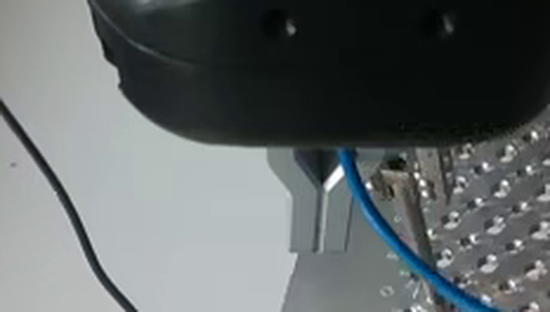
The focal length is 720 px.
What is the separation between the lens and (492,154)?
358mm

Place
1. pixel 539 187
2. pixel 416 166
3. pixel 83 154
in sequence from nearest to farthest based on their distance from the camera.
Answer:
1. pixel 416 166
2. pixel 539 187
3. pixel 83 154

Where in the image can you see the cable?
(381, 228)

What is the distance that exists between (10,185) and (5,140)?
0.360 feet

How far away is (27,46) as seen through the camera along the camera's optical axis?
1481mm

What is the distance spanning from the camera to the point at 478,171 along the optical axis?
0.355 meters

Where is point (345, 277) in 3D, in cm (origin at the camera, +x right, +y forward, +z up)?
(3.4, 34.6, -5.9)

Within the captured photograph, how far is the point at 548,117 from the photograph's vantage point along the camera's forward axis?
0.359 m

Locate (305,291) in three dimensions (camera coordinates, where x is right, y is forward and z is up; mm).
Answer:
(15, 348, -67)

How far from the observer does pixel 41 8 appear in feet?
5.039

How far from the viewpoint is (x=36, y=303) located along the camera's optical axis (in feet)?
3.820

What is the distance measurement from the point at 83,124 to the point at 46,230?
20.7 centimetres

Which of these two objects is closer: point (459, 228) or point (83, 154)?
point (459, 228)

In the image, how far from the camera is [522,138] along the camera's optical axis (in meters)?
0.358

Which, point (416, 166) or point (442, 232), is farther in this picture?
point (442, 232)

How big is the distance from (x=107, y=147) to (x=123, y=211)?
14.5cm

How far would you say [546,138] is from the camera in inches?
13.95

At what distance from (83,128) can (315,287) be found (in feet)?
3.388
